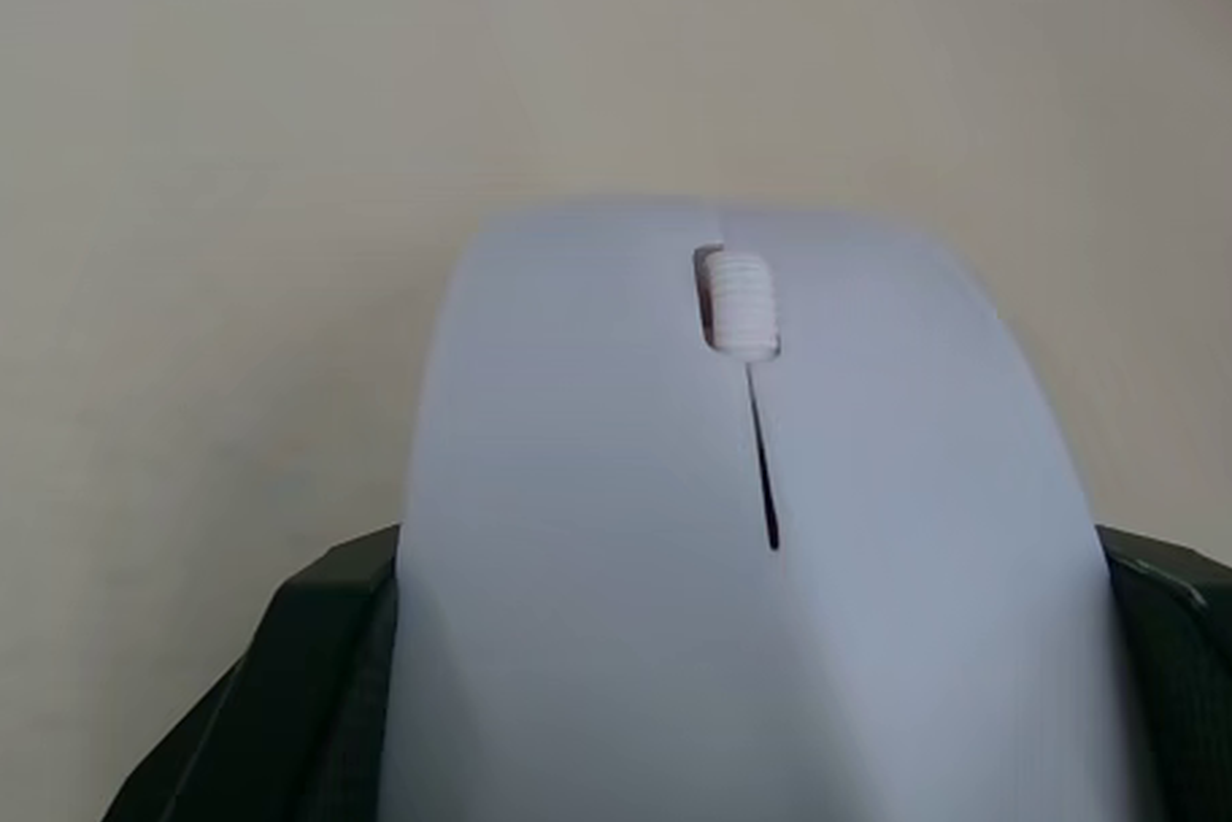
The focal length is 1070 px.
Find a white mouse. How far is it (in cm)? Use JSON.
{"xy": [763, 799], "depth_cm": 7.2}
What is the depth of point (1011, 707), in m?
0.078
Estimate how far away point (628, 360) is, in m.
0.094
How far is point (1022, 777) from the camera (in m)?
0.076
